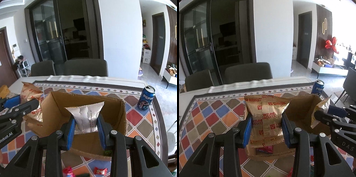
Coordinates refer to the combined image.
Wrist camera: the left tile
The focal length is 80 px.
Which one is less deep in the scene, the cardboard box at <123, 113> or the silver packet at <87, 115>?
Looks like the silver packet.
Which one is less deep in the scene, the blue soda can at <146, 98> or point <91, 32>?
Looks like the blue soda can at <146, 98>.
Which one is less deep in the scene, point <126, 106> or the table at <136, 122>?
Looks like the table at <136, 122>.
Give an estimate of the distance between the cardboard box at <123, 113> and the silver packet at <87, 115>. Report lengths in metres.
0.117 m
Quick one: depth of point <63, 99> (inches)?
Somewhere near 10.5 in.
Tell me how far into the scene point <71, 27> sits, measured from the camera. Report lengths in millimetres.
Its depth is about 2763 mm.
